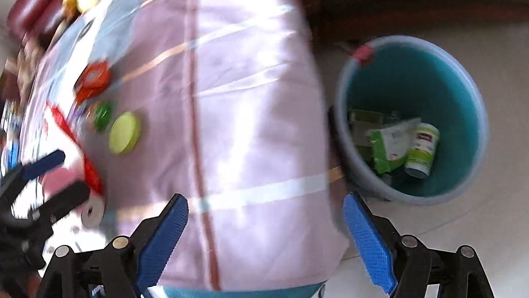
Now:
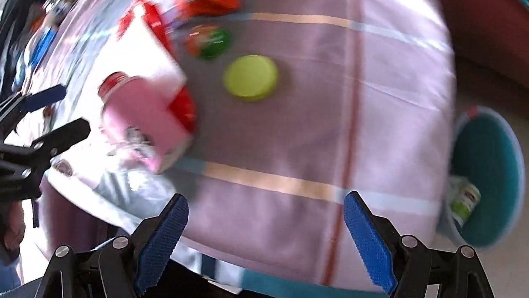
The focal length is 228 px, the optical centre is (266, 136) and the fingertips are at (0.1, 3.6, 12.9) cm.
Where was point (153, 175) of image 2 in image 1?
[91, 230]
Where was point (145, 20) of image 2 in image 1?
[54, 120]
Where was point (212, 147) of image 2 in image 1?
[116, 198]
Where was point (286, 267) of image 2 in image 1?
[182, 278]
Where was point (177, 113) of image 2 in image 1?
[89, 183]
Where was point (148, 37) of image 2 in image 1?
[59, 132]
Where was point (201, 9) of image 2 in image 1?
[86, 94]
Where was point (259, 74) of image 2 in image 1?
[126, 129]
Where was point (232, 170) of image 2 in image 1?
[129, 211]
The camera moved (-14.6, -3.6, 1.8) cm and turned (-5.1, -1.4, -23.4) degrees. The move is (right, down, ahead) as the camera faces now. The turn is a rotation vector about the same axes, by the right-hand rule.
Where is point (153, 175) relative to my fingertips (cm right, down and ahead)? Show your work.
Match in image 1: (91, 230)
Lens distortion: too large to triangulate
Depth by eye ~ 21.8 cm
Right of the camera ~ -11.9 cm
Down from the camera ~ 4.1 cm
From the fingertips = (right, down, depth) - fingertips = (-11.9, 4.1, 21.8) - (0.1, 3.6, 12.9) = (-12.0, 0.5, 8.9) cm
Would the fingertips close on that exact spot? no
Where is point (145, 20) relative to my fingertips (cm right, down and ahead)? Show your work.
Match in image 1: (54, 120)
Lens distortion: too large to triangulate
Depth by eye ~ 23.2 cm
Right of the camera ~ -15.3 cm
Down from the camera ~ -14.6 cm
From the fingertips = (right, down, depth) - fingertips = (-15.3, -14.6, 23.2) - (0.1, 3.6, 12.9) = (-15.4, -18.2, 10.3) cm
Would the fingertips close on that exact spot? no
